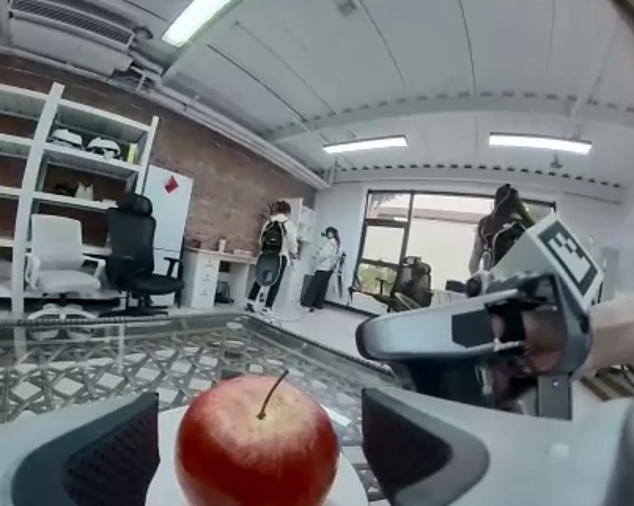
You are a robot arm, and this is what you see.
How far would I have to move to get from the spot at [372, 212] to the spot at [184, 231] in a straight line, in feet? A rough figure will do. Don't use digits.

twelve feet

Identify the one closer to the camera: the spot at [184, 231] or the spot at [372, 212].

the spot at [184, 231]

Give me the range from the camera to the spot at [406, 142]. Measure in feet. A rough figure will do. Don't use digits.

ten feet

What's the distance from my viewpoint to the spot at [154, 106], in feet? A rough figure will do. Don't use digits.

eight feet

Estimate depth: the spot at [126, 131]. Measure in feet. A rough figure will do. Don't use digits.

six feet

What is the distance between the spot at [136, 385] and the spot at [126, 131], measured point to point, in feet? A rough figure will do. Don't use digits.

nine feet

How far off is the spot at [265, 181] from whoever took this picture, in feet? A rough figure will do. Don't use digits.

fourteen feet

Let me check the distance from the spot at [154, 106] to the spot at [406, 142]. Measure in feet. A rough figure will do. Don't use digits.

eleven feet

